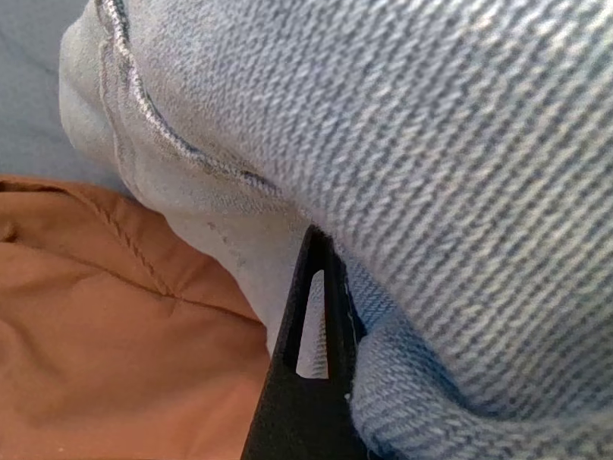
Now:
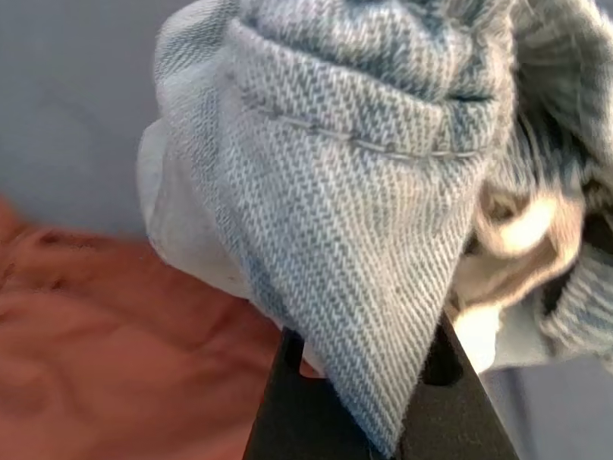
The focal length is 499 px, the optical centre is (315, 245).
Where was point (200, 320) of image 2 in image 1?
[173, 267]
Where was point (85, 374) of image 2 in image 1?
[49, 328]
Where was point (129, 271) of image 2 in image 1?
[90, 219]
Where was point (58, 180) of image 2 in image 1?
[5, 128]
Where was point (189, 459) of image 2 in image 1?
[168, 409]
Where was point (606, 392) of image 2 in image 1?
hidden
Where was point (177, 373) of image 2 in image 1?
[151, 323]
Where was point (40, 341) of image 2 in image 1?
out of view
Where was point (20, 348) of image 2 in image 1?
out of view
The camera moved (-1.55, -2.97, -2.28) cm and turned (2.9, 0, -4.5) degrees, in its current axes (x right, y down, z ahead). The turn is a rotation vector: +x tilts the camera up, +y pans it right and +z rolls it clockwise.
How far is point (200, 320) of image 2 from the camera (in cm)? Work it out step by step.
In image 1: (173, 267)
Lens distortion: small
Without the rotation = (173, 267) rotated by (-2.9, 0, 4.5) degrees = (170, 281)
Disparity in y = 281 − 320 = -39 px
Pixels from centre = 281 − 245 = 36 px
Depth = (focal length × move down − pixels from centre × move ahead) / disparity = (499 × (-2.97) − 36 × (-2.28)) / (-39) = (-1482.03 − (-82.08)) / (-39) = -1399.95 / (-39) = 35.9 cm
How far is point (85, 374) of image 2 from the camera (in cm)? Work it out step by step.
In image 1: (49, 328)
Lens distortion: small
Without the rotation = (49, 328) rotated by (-2.9, 0, 4.5) degrees = (40, 333)
Disparity in x = 40 − 85 = -45 px
Pixels from centre = 40 − 315 = -275 px
Depth = (focal length × move right − pixels from centre × move ahead) / disparity = (499 × (-1.55) − (-275) × (-2.28)) / (-45) = (-773.45 − 627) / (-45) = -1400.45 / (-45) = 31.1 cm
